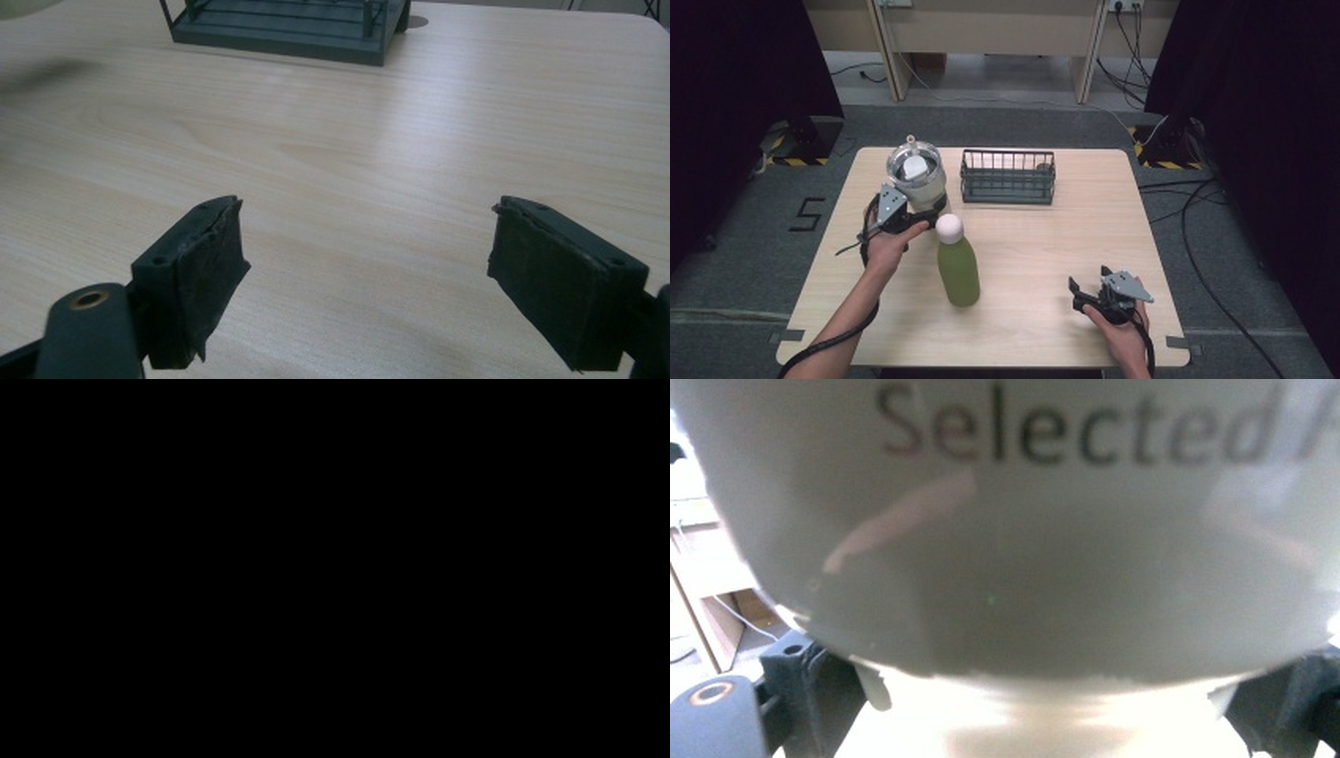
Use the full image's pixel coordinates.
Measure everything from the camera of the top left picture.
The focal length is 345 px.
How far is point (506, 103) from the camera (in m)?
0.245
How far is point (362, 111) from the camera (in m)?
0.242
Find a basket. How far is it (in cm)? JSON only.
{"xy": [285, 24], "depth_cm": 32.5}
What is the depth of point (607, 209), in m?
0.168
